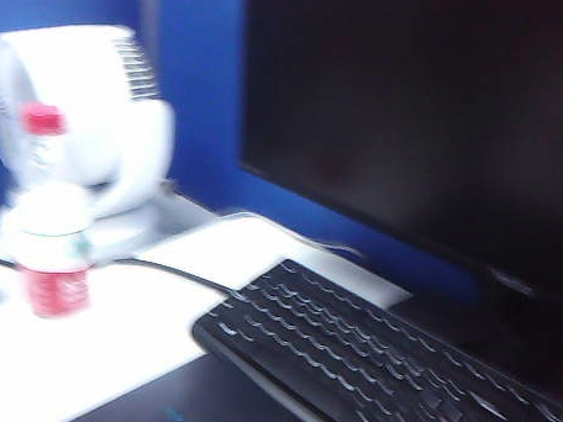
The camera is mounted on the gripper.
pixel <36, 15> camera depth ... 74.5 cm.
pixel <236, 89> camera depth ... 78.2 cm.
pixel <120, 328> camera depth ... 55.5 cm.
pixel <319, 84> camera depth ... 50.0 cm.
